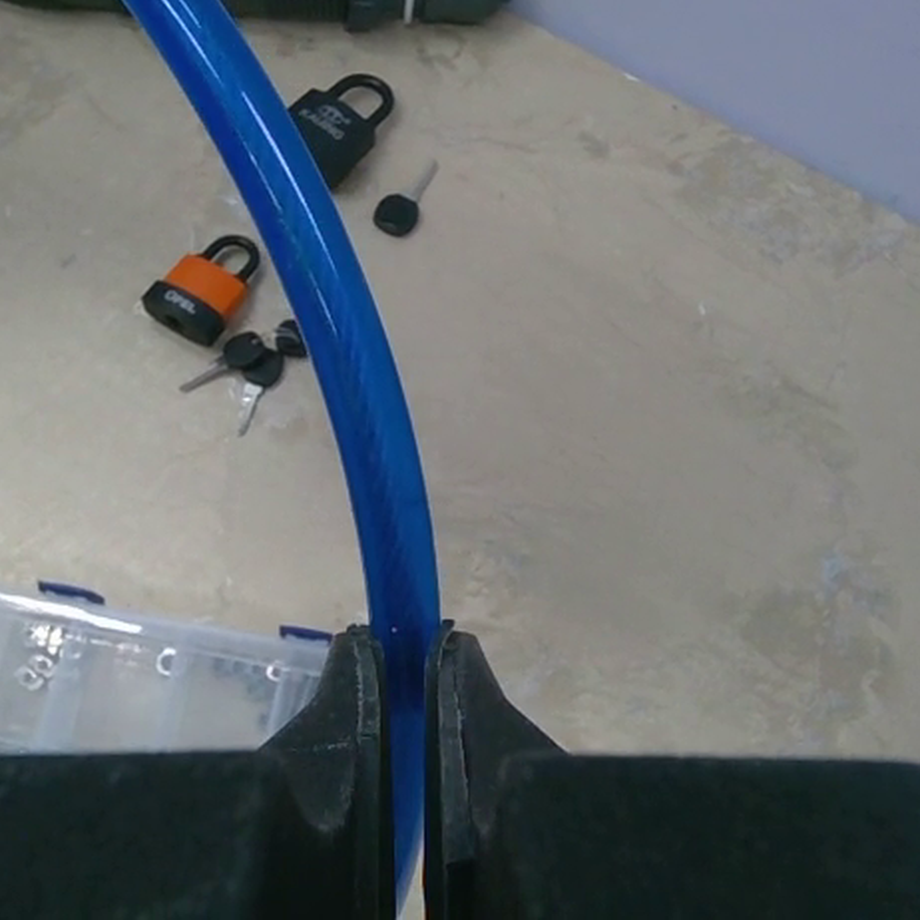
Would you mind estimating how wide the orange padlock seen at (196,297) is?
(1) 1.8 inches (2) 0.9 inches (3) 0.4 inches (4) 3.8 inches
1
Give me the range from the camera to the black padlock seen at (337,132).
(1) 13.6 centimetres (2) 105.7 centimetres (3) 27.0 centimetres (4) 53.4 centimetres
4
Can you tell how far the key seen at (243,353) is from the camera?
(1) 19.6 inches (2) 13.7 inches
1
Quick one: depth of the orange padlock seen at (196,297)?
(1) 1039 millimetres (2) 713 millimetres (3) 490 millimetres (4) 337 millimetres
3
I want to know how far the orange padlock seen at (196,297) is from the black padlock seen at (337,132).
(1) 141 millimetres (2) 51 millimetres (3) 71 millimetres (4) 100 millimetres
1
